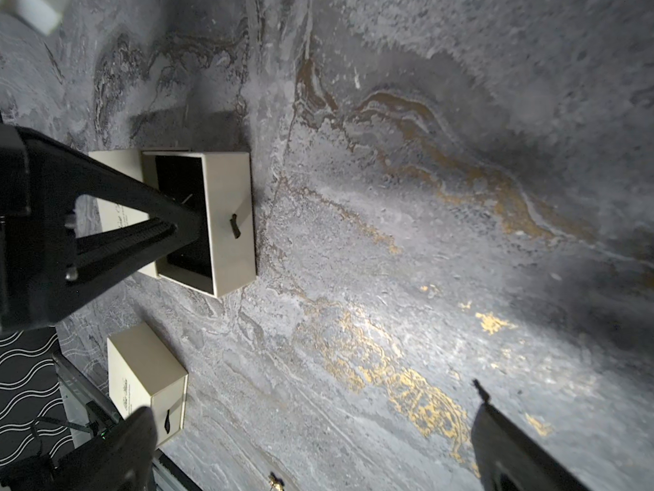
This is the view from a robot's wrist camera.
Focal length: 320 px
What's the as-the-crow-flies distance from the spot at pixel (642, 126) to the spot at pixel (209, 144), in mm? 202 millimetres
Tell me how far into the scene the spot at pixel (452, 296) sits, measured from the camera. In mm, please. 135 millimetres
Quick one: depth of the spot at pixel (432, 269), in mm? 138 millimetres
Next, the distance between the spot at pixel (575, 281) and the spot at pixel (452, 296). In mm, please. 41 millimetres
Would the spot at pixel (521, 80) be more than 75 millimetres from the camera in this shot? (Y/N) Y
